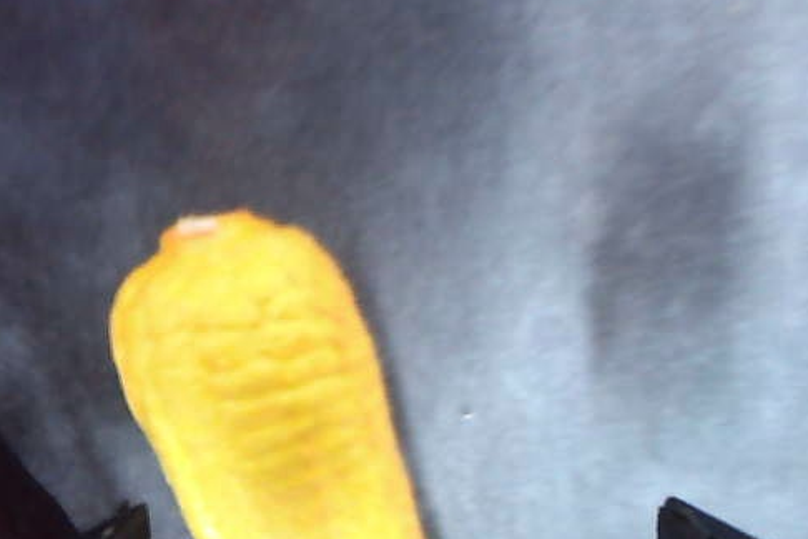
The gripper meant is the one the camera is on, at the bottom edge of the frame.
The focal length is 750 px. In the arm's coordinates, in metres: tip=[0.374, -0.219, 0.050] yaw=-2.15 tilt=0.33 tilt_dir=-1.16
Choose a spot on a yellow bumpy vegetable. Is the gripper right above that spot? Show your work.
Yellow bumpy vegetable: pixel (251, 380)
Spot straight below the gripper: (406, 526)
Offset right in the image ≈ -0.026 m
Offset up in the image ≈ 0.027 m
Image right, in the arm's axes = (cos(yaw), sin(yaw)) = (cos(-2.15), sin(-2.15)) = (-0.547, -0.837)
Image up, in the arm's axes = (-sin(yaw), cos(yaw)) = (0.837, -0.547)
Move = offset right × image right + offset up × image up = -0.026 × (-0.547, -0.837) + 0.027 × (0.837, -0.547) = (0.037, 0.007) m
Goal = tip + move = (0.374, -0.219) + (0.037, 0.007) = (0.411, -0.212) m
Distance to move = √(0.037² + 0.007²) = 0.038 m
Lined up (within 0.02 m)? 0.038 ≥ 0.02, so no
